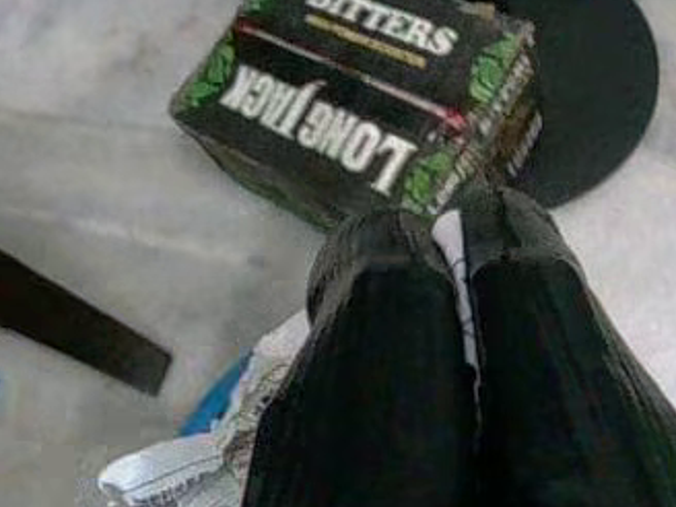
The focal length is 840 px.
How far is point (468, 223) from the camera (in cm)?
8.4
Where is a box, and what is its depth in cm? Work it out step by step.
Pixel: (359, 89)
Endpoints: (212, 48), (523, 156)
Size in pixels = √((523 - 212)² + (156 - 48)²) = 329 px
Real size ≈ 26.1 cm
Depth = focal length · real size / size in pixels = 840 · 26.1 / 329 = 66.6 cm
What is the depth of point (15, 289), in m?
0.480
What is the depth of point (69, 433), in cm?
69.6
